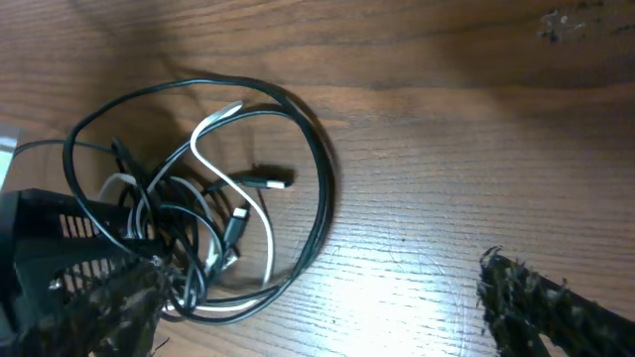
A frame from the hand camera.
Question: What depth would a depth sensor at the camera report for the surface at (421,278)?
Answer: 188 millimetres

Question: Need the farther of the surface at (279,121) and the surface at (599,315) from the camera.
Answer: The surface at (279,121)

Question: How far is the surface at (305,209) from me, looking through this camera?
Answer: 214 millimetres

